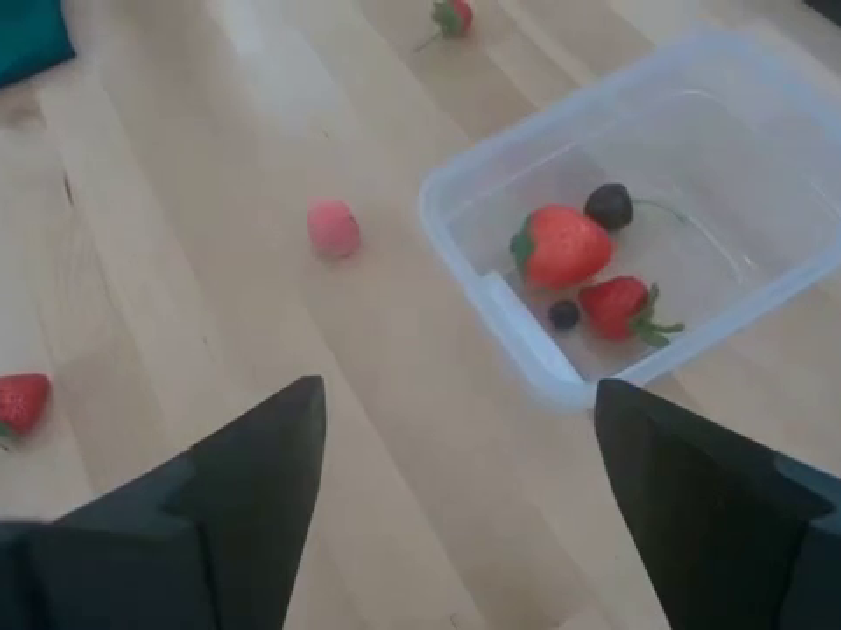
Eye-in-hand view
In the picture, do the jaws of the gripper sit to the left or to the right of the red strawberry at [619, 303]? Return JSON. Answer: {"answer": "left"}
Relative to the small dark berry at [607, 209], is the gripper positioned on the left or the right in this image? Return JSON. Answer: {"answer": "left"}
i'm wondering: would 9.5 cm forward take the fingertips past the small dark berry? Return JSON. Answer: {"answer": false}
